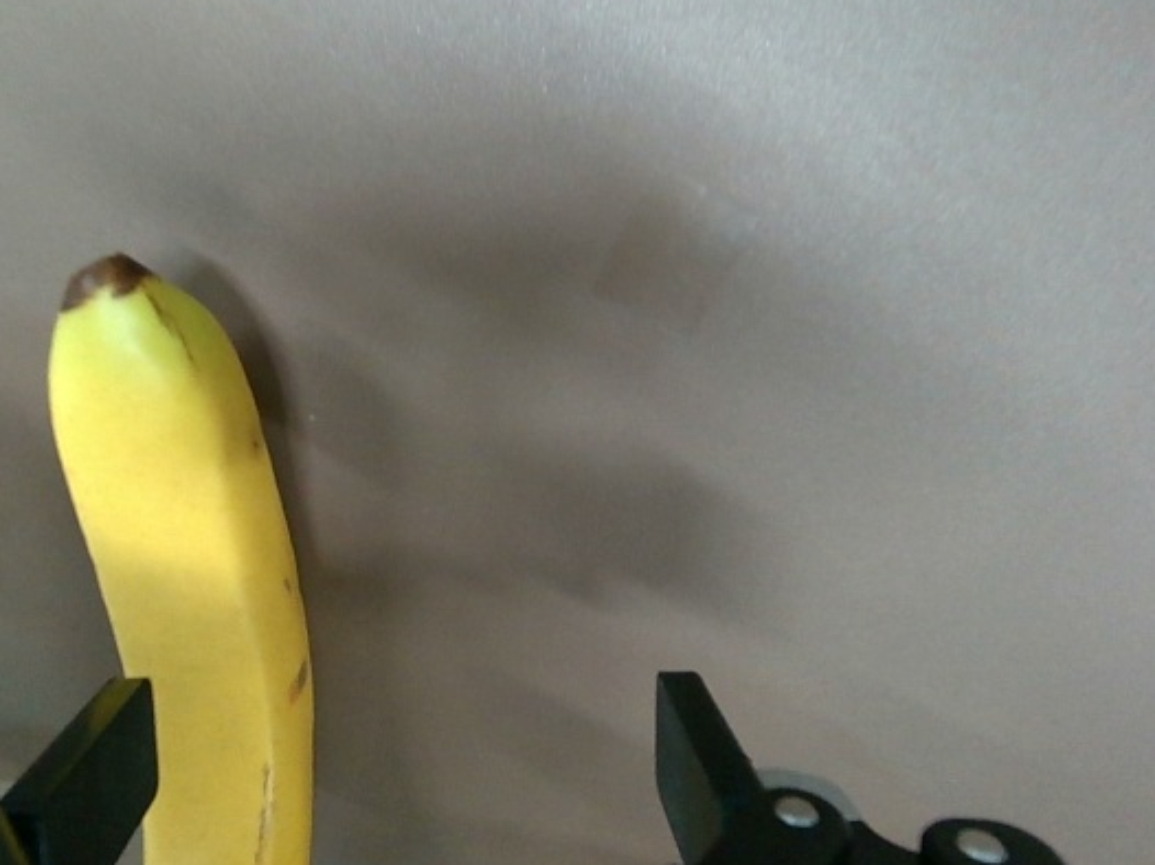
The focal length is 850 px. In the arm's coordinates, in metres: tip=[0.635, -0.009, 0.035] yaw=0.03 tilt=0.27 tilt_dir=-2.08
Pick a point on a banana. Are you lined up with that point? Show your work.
Banana: at (161, 448)
Going straight down, the gripper lands at: (446, 572)
Offset right in the image ≈ -0.047 m
Offset up in the image ≈ 0.047 m
Image right, in the arm's axes = (cos(yaw), sin(yaw)) = (cos(0.03), sin(0.03)) = (1.000, 0.030)
Image up, in the arm's axes = (-sin(yaw), cos(yaw)) = (-0.030, 1.000)
Move = offset right × image right + offset up × image up = -0.047 × (1.000, 0.030) + 0.047 × (-0.030, 1.000) = (-0.048, 0.046) m
Goal = tip + move = (0.635, -0.009) + (-0.048, 0.046) = (0.587, 0.037) m
Distance to move = √((-0.048)² + 0.046²) = 0.066 m
Lined up (within 0.02 m)? 0.066 ≥ 0.02, so no
